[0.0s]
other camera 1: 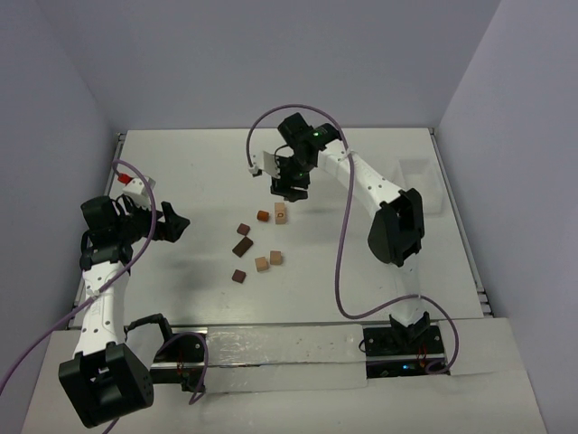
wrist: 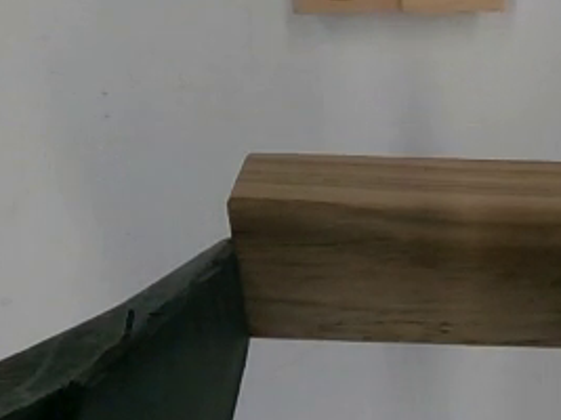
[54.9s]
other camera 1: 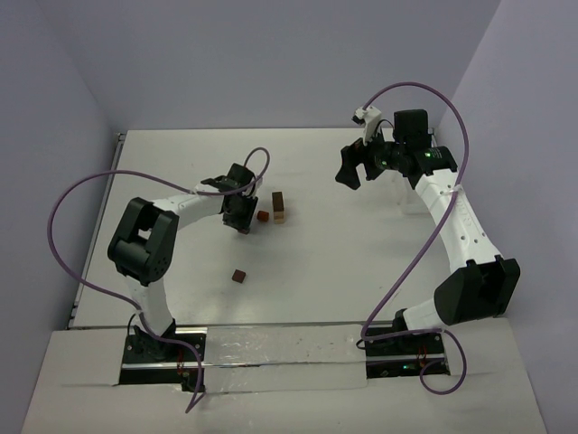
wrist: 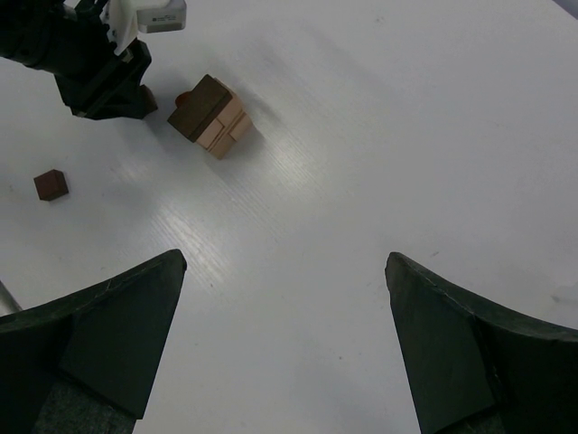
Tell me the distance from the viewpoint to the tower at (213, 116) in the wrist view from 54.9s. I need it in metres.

~0.340 metres

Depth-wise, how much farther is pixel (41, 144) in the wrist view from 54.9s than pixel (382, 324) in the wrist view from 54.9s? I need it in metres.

~0.067 metres

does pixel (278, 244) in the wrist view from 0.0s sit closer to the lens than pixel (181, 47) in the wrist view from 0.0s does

yes

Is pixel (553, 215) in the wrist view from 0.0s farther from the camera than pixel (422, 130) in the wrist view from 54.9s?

no

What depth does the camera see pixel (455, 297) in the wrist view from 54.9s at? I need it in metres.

~0.094 metres

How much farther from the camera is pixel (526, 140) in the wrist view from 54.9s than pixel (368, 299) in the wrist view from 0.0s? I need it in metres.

0.245 metres

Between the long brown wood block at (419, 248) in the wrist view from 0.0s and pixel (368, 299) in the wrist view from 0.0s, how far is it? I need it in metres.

~0.014 metres

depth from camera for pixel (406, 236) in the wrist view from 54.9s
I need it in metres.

~0.389 metres

